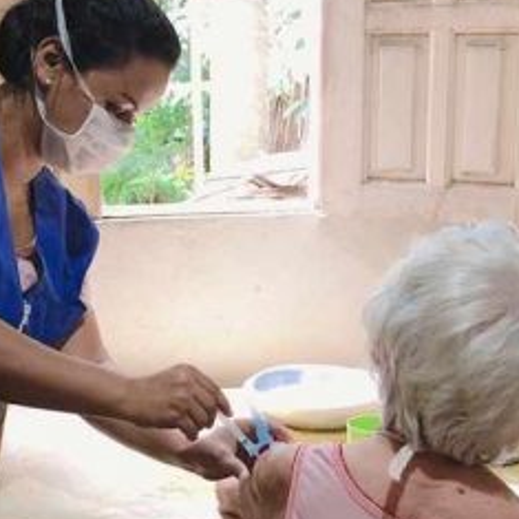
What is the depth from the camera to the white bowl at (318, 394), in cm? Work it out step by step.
Opposite edges: (241, 397), (379, 398)
Real size parallel to the image plane ≈ 23.7 cm
Apparent size = √((379 − 241)² + (398 − 397)²) = 138 px
Focal length ≈ 1080 px
Distance from the camera = focal length × real size ÷ apparent size = 1080 × 23.7 ÷ 138 = 185.5 cm
